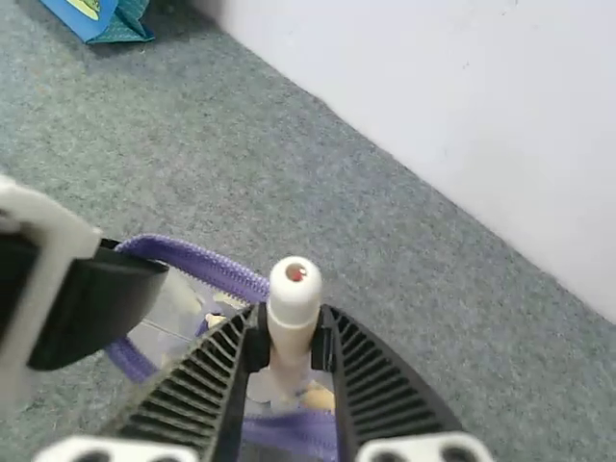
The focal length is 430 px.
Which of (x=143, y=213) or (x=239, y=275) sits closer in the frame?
(x=239, y=275)

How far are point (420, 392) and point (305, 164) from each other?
39.3 centimetres

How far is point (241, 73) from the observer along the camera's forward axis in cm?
52.4

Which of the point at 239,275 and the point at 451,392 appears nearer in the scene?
the point at 239,275

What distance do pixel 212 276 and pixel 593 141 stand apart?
368 mm

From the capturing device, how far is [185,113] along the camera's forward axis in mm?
465

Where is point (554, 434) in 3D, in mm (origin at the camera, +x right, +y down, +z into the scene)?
(196, 167, 358)

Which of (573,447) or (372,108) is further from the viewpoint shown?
(372,108)

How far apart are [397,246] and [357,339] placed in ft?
1.08

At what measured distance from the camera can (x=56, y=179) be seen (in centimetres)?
38.0

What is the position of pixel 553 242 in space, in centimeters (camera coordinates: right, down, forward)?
(24.0, 1.1, 44.3)

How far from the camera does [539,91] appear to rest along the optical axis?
0.38 meters

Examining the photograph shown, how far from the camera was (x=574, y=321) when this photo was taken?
432 mm

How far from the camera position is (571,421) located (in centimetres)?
36.9

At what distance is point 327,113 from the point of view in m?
0.52

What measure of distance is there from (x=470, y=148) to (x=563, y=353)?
215 mm

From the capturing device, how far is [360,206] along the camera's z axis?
1.477 ft

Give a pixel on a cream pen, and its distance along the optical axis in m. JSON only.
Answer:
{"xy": [292, 298], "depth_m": 0.108}

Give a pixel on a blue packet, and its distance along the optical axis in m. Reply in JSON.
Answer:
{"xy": [96, 14], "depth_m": 0.458}
